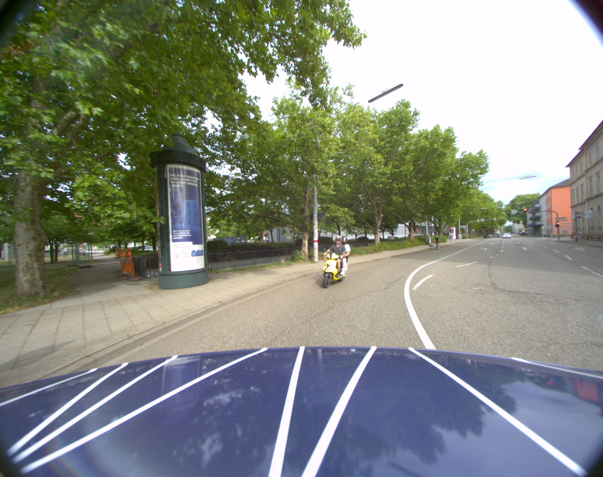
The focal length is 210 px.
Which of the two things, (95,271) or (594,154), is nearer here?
(95,271)

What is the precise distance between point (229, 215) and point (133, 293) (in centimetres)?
1066

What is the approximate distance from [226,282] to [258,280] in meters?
1.22

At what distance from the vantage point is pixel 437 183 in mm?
18924

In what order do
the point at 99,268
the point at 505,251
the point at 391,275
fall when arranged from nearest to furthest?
the point at 391,275, the point at 99,268, the point at 505,251

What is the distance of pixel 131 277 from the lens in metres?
9.10

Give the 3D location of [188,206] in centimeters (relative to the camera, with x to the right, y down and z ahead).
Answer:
(-389, -117, 721)

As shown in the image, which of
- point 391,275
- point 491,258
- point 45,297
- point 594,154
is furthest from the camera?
point 594,154

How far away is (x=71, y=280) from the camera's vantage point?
1077 centimetres

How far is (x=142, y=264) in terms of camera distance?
905 cm

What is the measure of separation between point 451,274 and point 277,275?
7.71 meters

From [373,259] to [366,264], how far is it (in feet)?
6.47

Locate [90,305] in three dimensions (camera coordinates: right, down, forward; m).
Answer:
(-5.72, 1.74, 5.70)

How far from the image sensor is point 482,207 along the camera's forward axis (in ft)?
211

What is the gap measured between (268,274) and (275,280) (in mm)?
1588

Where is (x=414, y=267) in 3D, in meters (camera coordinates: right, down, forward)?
(6.18, 1.48, 11.66)

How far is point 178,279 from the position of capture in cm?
661

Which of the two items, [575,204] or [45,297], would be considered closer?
[45,297]

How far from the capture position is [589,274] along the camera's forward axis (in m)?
8.31

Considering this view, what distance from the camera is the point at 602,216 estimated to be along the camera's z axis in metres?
25.7

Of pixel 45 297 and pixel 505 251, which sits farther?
pixel 505 251

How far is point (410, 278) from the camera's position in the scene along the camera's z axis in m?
8.70

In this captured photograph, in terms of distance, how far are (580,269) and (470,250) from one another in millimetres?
14137
